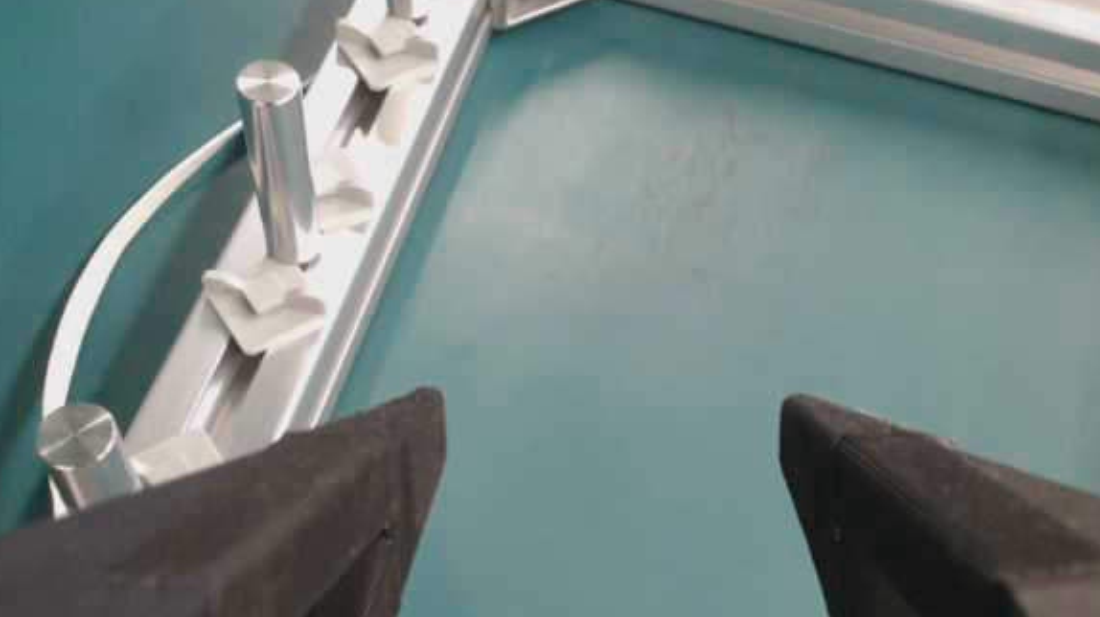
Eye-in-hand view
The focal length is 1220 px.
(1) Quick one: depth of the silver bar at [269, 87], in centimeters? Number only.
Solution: 23.0
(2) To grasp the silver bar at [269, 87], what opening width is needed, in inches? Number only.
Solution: 0.5
